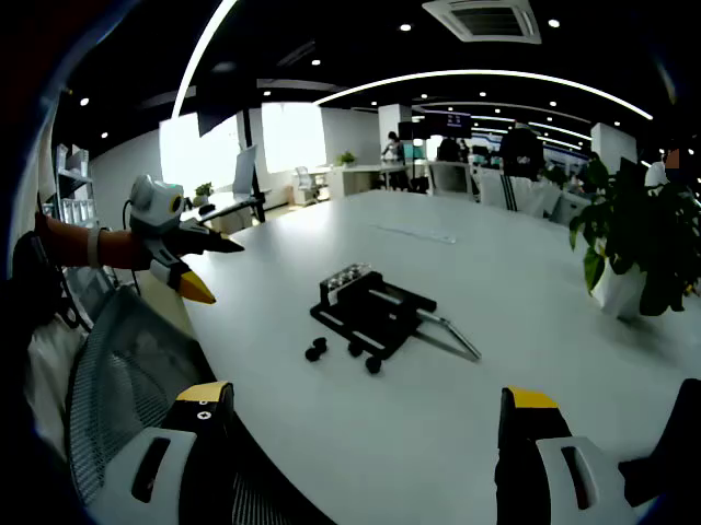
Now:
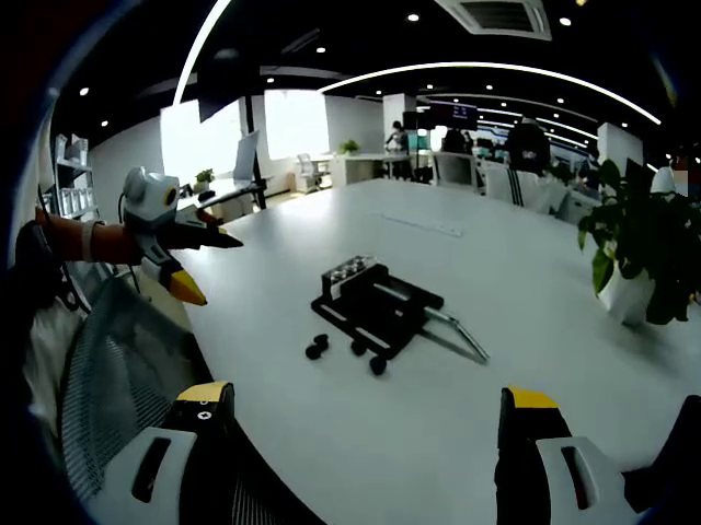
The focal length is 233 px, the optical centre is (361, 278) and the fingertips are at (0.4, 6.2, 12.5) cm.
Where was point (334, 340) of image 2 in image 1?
[332, 343]
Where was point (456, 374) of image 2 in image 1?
[450, 373]
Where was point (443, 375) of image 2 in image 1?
[436, 373]
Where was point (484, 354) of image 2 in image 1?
[476, 352]
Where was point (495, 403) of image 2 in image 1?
[494, 402]
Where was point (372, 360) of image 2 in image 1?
[368, 360]
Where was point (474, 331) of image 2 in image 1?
[466, 331]
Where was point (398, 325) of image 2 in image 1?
[392, 327]
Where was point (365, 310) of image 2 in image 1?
[361, 314]
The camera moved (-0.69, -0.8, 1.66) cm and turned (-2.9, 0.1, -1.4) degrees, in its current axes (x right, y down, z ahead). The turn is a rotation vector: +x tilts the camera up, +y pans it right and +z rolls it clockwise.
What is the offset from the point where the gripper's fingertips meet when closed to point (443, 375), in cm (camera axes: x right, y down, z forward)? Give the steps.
In image 1: (436, 373)
Lens distortion: large, but it has little effect on this depth
With the camera's turn undone = (436, 373) rotated by (2.9, -0.1, 1.4) degrees = (432, 361)
Shift in y = 361 - 375 = -14 px
Pixels from centre = 361 - 278 = 83 px
Depth = (focal length * move down - pixels from centre * move ahead) / shift = (233 * (-0.8) - 83 * 1.66) / (-14) = (-186.4 - 137.78) / (-14) = -324.18 / (-14) = 23.2 cm
Right of the camera ≈ 9.1 cm
Down from the camera ≈ 10.8 cm
Offset = (right, down, depth) - fingertips = (9.1, 10.8, 23.2) - (0.4, 6.2, 12.5) = (8.7, 4.6, 10.7) cm
Would closing now pinch that exact spot? no
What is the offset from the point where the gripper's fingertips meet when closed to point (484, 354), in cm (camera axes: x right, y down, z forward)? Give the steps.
In image 1: (476, 352)
Lens distortion: too large to triangulate
Estimated depth ≈ 23.9 cm
Right of the camera ≈ 14.7 cm
Down from the camera ≈ 9.1 cm
Offset = (right, down, depth) - fingertips = (14.7, 9.1, 23.9) - (0.4, 6.2, 12.5) = (14.3, 2.9, 11.4) cm
Would closing now pinch that exact spot? no
